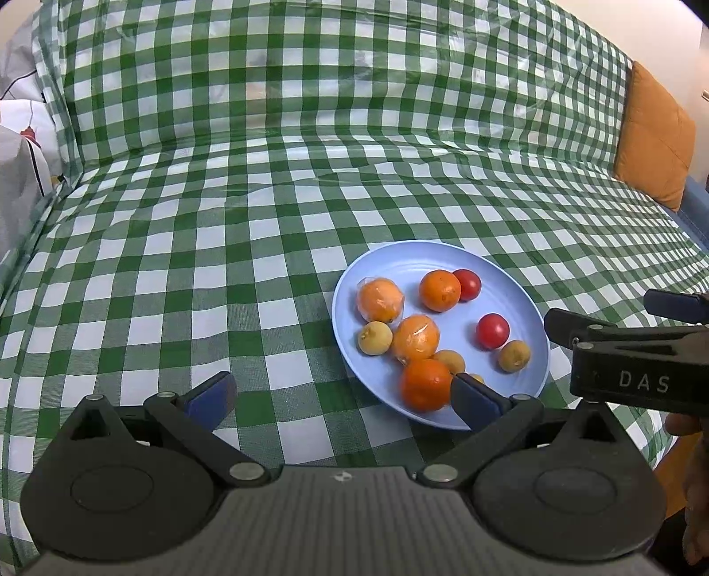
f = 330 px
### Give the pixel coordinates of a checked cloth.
<221, 221>

